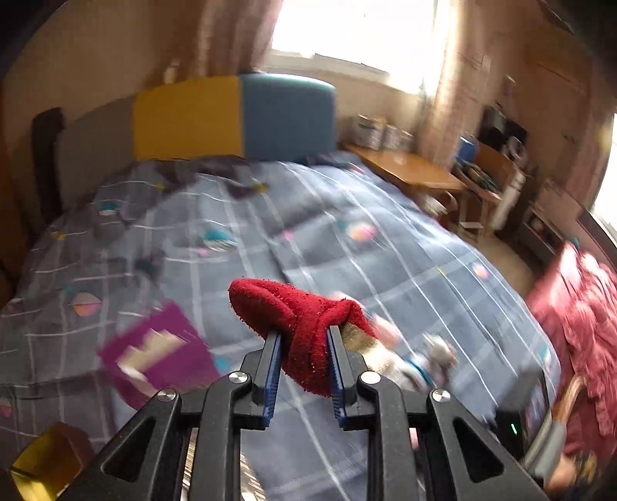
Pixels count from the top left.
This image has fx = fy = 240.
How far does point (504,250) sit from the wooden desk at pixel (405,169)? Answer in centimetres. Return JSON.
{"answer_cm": 165}
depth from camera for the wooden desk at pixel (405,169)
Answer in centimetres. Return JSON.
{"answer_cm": 94}
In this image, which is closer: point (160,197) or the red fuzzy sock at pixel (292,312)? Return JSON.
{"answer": "red fuzzy sock at pixel (292,312)"}
